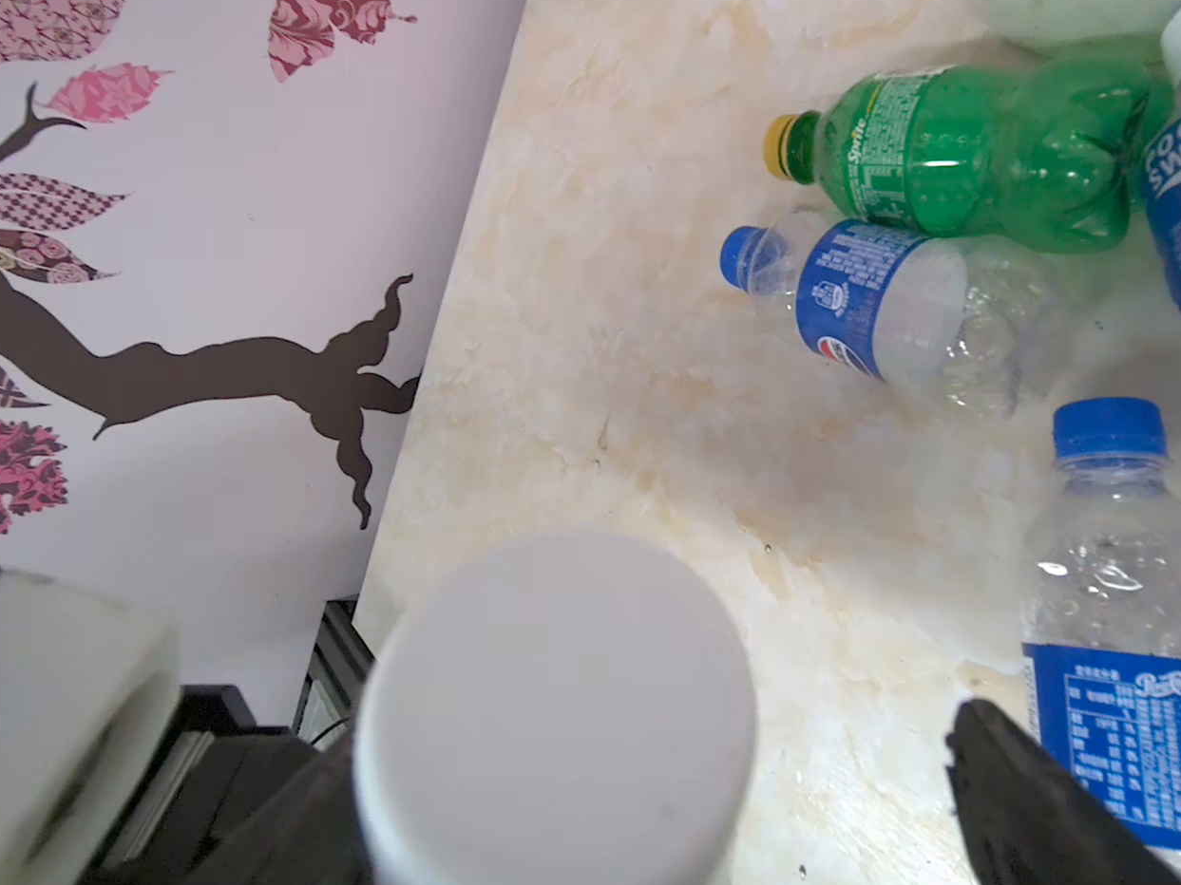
[request] How far apart, point to point, are the green Sprite bottle @ column 943, row 152 and the green label @ column 881, row 132 in inches? Just the number.
[reply] 1.1
[request] Work out how long the green Sprite bottle @ column 943, row 152 is. [inches] Just the number.
[reply] 6.1
[request] How far does the camera sit from the yellow cap @ column 786, row 121 in inches? Just the number.
[reply] 12.3
[request] I'd like the distance from the camera to the green label @ column 881, row 132. [inches] Just the number.
[reply] 9.8
